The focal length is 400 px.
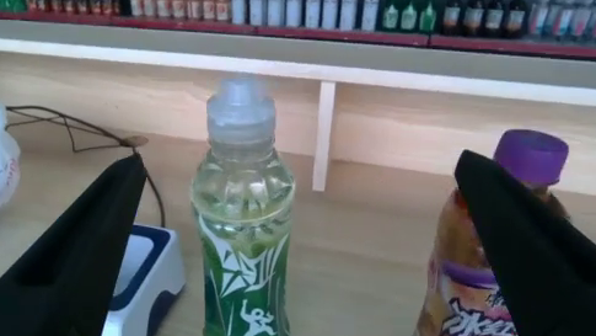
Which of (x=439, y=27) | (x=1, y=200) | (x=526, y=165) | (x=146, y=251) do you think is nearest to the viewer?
(x=526, y=165)

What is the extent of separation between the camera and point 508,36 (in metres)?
1.841

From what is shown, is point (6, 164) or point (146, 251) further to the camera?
point (6, 164)

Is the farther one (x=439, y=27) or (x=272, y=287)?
(x=439, y=27)

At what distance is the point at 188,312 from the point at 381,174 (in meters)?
0.352

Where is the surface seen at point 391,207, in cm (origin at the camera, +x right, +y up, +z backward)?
(12.2, -5.2, -53.3)

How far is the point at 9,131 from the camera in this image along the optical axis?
690 millimetres

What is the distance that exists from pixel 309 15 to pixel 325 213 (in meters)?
1.688

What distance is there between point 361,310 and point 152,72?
0.506 meters

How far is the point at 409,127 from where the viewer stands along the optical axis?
600 mm

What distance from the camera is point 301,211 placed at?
518 mm

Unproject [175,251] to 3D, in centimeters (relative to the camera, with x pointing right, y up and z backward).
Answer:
(-11.2, -7.6, -35.8)

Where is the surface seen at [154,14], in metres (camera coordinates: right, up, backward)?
(-0.725, 0.775, -2.007)

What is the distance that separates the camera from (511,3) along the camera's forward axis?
1.805 metres

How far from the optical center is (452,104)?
0.570 metres

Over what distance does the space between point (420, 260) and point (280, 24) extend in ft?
5.918

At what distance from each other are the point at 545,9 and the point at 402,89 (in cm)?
159.2

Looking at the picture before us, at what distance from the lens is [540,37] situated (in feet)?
5.964

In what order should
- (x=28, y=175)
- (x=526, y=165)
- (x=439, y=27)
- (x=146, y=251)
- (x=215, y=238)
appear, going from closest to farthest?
(x=526, y=165) < (x=215, y=238) < (x=146, y=251) < (x=28, y=175) < (x=439, y=27)

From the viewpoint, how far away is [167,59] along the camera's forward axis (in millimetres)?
502

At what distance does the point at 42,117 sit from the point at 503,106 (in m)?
0.776

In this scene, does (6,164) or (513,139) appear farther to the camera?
(6,164)

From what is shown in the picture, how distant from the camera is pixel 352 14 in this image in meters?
1.976
